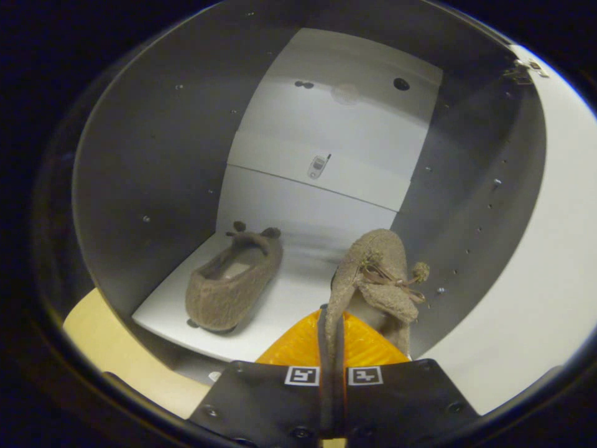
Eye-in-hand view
(1) how far is it the small metal fitting @ 318,167 to point 300,191
Solution: 6.3 centimeters
(2) If I drew a straight line from point 481,237 to the white bottom shelf @ 292,298, how long would it be?
Solution: 25.2 centimeters
(3) Where along the depth axis is the small metal fitting @ 318,167, counting from the camera?
Solution: 35.9 centimeters
(4) In terms of distance to the camera, which is greater: point 300,191 or point 481,237?
Solution: Point 300,191
(5) How long would a straight line from point 236,198 to point 259,129 be?
Solution: 15.8 centimeters
(6) Which object has the greater depth, the white bottom shelf @ 292,298 or point 236,198?
Solution: Point 236,198
(7) How far is point 334,225 from me, looking through this camera?
Solution: 39.5 centimeters
(8) Determine the distance from point 359,94 to point 334,225.
Solution: 30.6 centimeters
